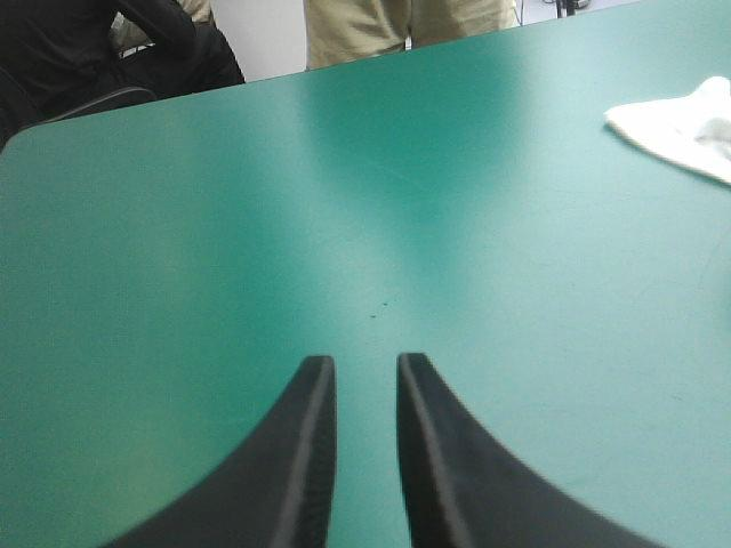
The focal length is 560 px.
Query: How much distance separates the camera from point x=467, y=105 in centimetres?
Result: ~57.1 centimeters
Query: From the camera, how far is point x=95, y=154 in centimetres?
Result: ~60.4 centimeters
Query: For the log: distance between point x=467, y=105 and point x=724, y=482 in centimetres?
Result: ~40.6 centimeters
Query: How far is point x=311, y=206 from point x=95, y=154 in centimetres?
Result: ~28.2 centimeters
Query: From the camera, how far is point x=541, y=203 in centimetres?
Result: ~43.0 centimeters
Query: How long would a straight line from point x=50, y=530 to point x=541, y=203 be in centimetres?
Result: ~36.9 centimeters
